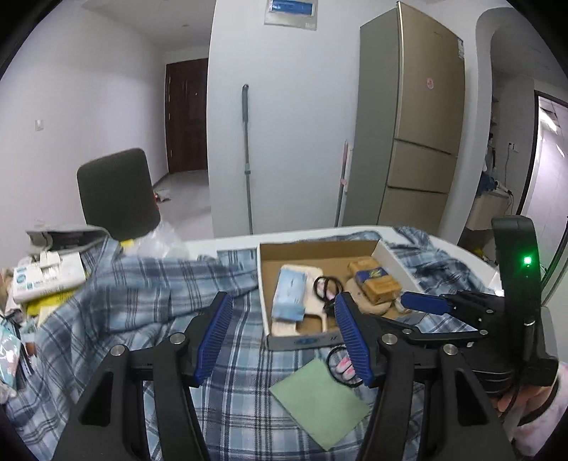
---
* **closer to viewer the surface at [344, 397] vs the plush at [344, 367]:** the surface at [344, 397]
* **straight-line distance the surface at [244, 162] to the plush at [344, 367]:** 50.4 inches
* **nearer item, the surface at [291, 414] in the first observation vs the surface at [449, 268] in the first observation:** the surface at [291, 414] in the first observation
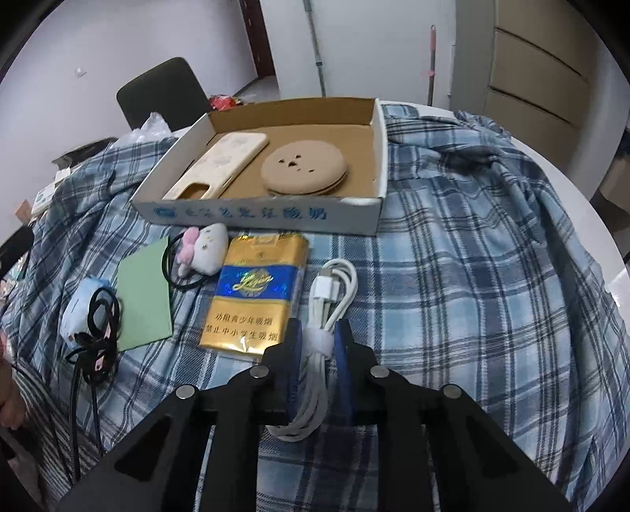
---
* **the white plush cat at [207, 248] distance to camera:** 6.3 inches
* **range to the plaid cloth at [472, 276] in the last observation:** 5.8 inches
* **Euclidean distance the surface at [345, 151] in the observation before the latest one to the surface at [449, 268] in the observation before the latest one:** 34.9 inches
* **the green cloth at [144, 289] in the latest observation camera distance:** 6.6 inches
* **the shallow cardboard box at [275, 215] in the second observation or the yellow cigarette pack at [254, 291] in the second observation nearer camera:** the yellow cigarette pack
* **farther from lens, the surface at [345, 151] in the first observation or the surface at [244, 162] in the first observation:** the surface at [244, 162] in the first observation
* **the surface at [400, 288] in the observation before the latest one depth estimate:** 11.4 inches
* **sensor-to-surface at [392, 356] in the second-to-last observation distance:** 2.6 inches
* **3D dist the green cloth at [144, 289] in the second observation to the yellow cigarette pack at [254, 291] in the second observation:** 4.4 inches
